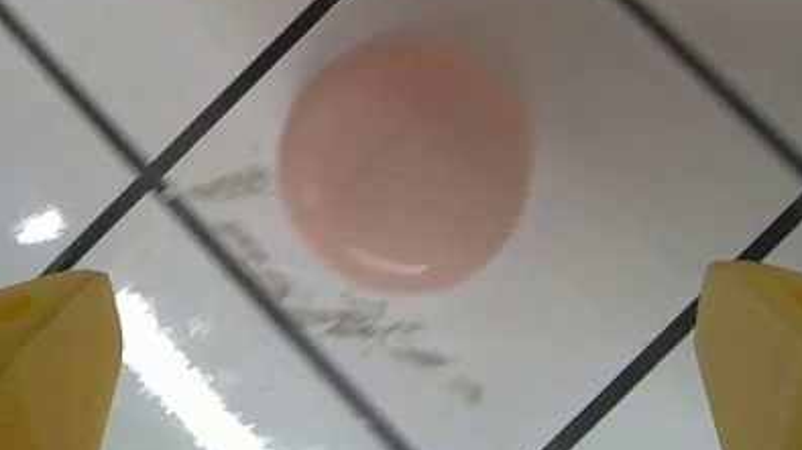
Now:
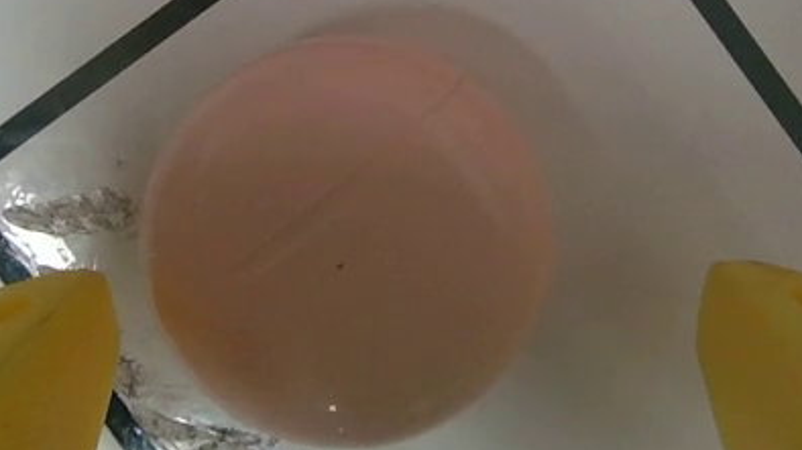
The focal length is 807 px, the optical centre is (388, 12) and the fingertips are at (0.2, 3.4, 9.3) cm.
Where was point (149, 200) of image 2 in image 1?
[276, 168]
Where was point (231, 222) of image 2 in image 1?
[332, 163]
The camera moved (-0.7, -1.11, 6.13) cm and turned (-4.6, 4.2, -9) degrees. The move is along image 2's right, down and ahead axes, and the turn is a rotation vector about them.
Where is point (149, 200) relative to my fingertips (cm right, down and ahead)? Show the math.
Match in image 1: (276, 168)
Lens distortion: small
Without the rotation = (276, 168) rotated by (4.6, -4.2, 9) degrees = (199, 80)
Parallax in y = 80 − 200 = -120 px
Pixels from centre = 80 − 12 = 68 px
Depth = (focal length × move down − pixels from centre × move ahead) / parallax = (807 × (-1.11) − 68 × 6.13) / (-120) = (-895.77 − 416.84) / (-120) = -1312.61 / (-120) = 10.9 cm
Right of the camera = (x − centre x) × depth / focal length = (149 − 388) × 10.9 / 807 = -3.2 cm
Down from the camera = (y − centre y) × depth / focal length = (200 − 12) × 10.9 / 807 = 2.5 cm
From the fingertips = (right, down, depth) − fingertips = (-3.2, 2.5, 10.9) − (0.2, 3.4, 9.3) = (-3.4, -0.9, 1.6) cm
If I closed now, would that point be between the fingertips? no
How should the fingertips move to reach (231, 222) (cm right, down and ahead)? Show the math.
Match in image 1: (332, 163)
Lens distortion: small
Without the rotation = (332, 163) rotated by (4.6, -4.2, 9) degrees = (255, 83)
Parallax in y = 83 − 222 = -139 px
Pixels from centre = 83 − 12 = 71 px
Depth = (focal length × move down − pixels from centre × move ahead) / parallax = (807 × (-1.11) − 71 × 6.13) / (-139) = (-895.77 − 435.23) / (-139) = -1331 / (-139) = 9.6 cm
Right of the camera = (x − centre x) × depth / focal length = (231 − 388) × 9.6 / 807 = -1.9 cm
Down from the camera = (y − centre y) × depth / focal length = (222 − 12) × 9.6 / 807 = 2.5 cm
From the fingertips = (right, down, depth) − fingertips = (-1.9, 2.5, 9.6) − (0.2, 3.4, 9.3) = (-2.1, -0.9, 0.3) cm
If I closed now, would that point be between the fingertips? maybe
